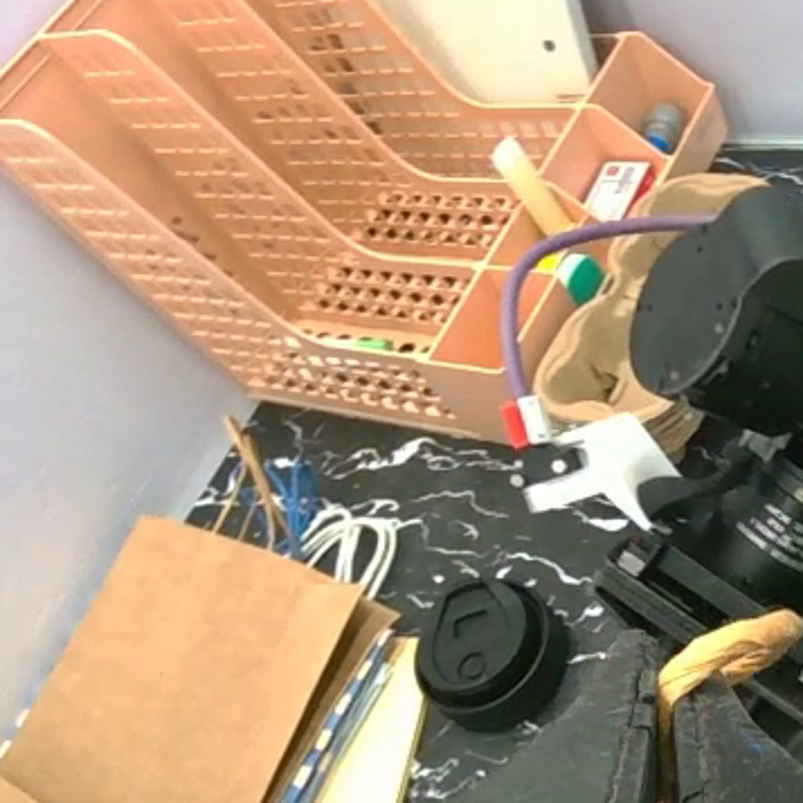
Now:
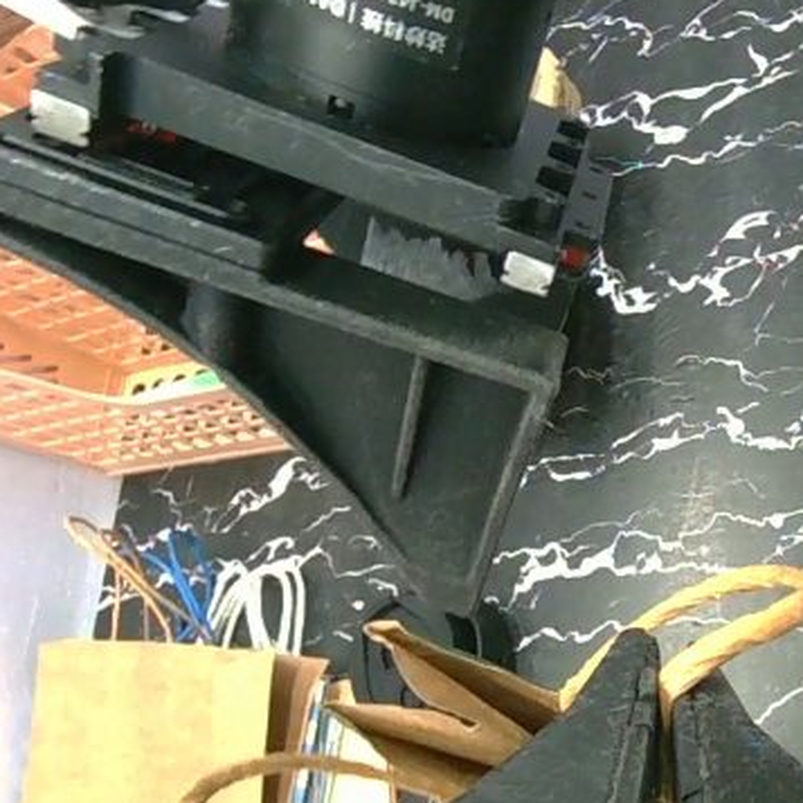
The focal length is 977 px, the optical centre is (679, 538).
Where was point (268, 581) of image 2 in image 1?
[366, 531]
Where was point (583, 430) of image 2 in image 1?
[690, 500]
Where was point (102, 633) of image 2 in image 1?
[201, 523]
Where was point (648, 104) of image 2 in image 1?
out of view
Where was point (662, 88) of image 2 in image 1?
out of view
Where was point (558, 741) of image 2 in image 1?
on the gripper
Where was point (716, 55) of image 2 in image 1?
out of view
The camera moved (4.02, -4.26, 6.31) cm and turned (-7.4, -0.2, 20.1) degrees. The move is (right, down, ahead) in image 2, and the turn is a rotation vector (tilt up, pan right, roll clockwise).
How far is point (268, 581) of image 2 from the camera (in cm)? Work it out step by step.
In image 1: (366, 531)
Lens distortion: small
Corrected for the turn = (366, 531) rotated by (7.4, 0.2, -20.1) degrees = (364, 515)
Parallax in x = 364 - 268 = 96 px
Pixels from centre = 364 - 679 = -315 px
Depth = (focal length × move right - pixels from centre × move ahead) / parallax = (977 × 4.02 - (-315) × 6.31) / 96 = (3927.54 - (-1987.65)) / 96 = 5915.19 / 96 = 61.6 cm
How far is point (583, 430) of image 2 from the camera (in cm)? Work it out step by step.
In image 1: (690, 500)
Lens distortion: small
Corrected for the turn = (690, 500) rotated by (7.4, 0.2, -20.1) degrees = (657, 373)
Parallax in x = 657 - 583 = 74 px
Pixels from centre = 657 - 679 = -22 px
Depth = (focal length × move right - pixels from centre × move ahead) / parallax = (977 × 4.02 - (-22) × 6.31) / 74 = (3927.54 - (-138.82)) / 74 = 4066.36 / 74 = 55.0 cm
